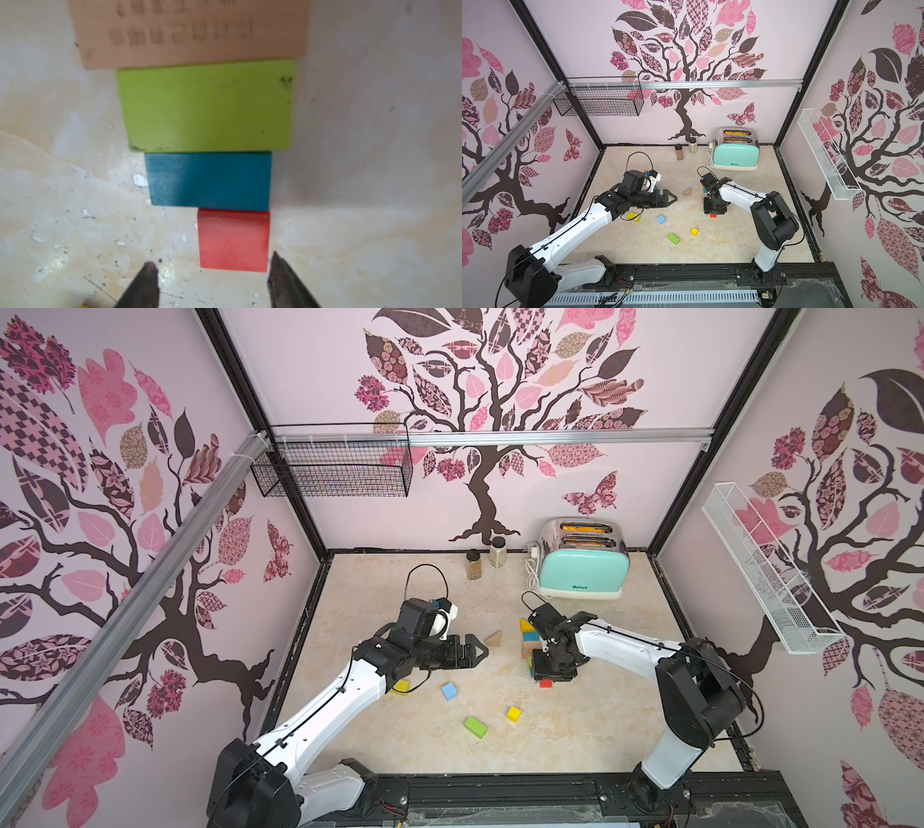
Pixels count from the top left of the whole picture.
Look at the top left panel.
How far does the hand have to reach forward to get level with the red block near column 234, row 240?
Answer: 0.5in.
